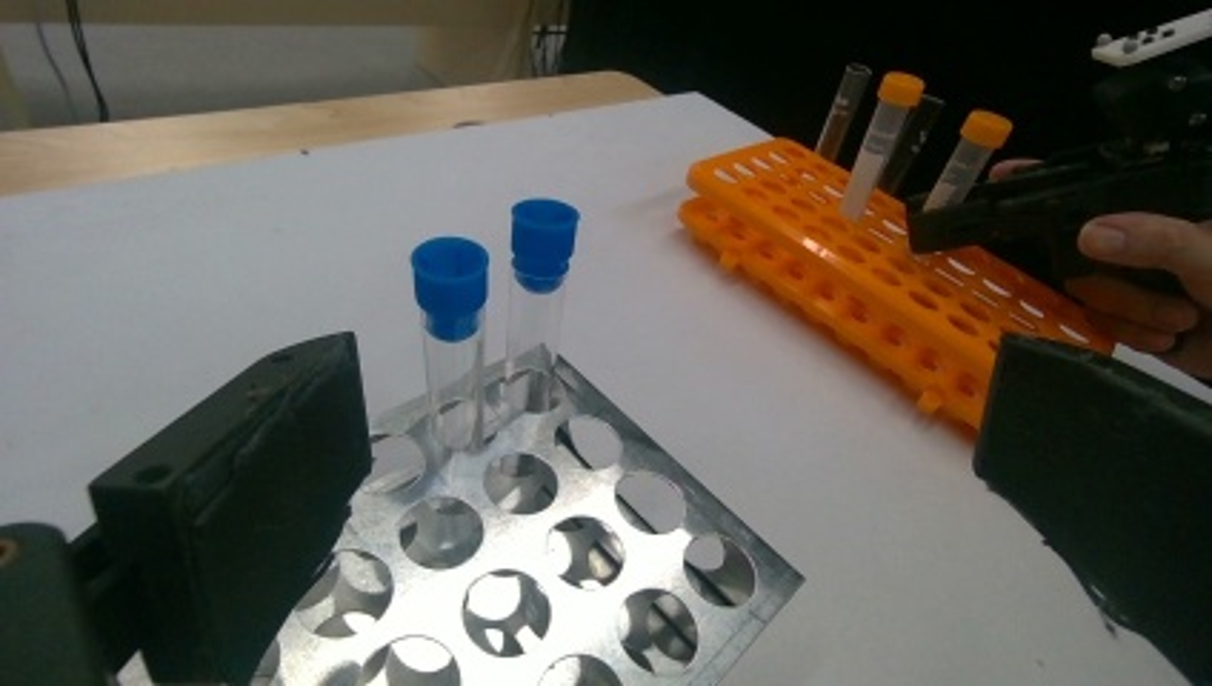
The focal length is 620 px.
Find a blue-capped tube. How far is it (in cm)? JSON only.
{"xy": [447, 258], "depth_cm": 13.5}
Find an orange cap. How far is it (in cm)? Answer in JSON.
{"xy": [987, 127], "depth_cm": 30.4}
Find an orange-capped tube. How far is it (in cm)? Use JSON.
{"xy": [901, 90], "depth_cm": 32.4}
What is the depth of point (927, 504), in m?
0.287
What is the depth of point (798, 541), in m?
0.255
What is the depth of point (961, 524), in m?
0.283
